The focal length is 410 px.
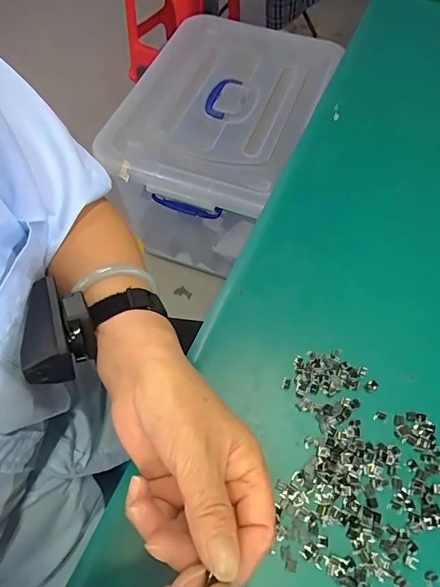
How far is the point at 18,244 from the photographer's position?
282 mm

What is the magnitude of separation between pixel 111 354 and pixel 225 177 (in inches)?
27.32

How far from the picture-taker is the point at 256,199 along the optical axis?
2.808 feet

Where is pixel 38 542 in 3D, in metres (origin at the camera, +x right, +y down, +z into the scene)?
(-0.162, 0.222, 0.365)

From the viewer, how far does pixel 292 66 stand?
42.36 inches

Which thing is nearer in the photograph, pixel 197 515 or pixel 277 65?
pixel 197 515

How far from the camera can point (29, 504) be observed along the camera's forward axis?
348 millimetres

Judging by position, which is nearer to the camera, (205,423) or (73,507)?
(205,423)

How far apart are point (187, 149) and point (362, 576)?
858 millimetres

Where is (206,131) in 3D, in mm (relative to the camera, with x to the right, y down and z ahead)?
(-32, -388, 979)

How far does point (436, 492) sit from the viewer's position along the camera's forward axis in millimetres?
274

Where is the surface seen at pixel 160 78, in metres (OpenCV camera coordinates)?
(-0.154, -0.551, 1.049)

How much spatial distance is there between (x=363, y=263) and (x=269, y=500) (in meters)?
0.565

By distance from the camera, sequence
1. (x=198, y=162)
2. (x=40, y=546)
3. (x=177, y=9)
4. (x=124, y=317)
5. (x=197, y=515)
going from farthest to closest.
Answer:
(x=177, y=9)
(x=198, y=162)
(x=40, y=546)
(x=124, y=317)
(x=197, y=515)

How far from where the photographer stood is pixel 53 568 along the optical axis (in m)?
0.378

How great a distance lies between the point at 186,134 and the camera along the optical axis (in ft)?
3.125

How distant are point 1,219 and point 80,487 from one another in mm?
266

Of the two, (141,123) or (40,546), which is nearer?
(40,546)

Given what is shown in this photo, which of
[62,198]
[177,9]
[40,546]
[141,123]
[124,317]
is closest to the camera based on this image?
[124,317]

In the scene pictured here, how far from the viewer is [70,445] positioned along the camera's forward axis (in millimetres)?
375

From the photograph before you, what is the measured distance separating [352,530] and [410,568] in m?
0.039

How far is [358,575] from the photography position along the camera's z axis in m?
0.252

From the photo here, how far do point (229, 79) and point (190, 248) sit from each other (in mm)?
449
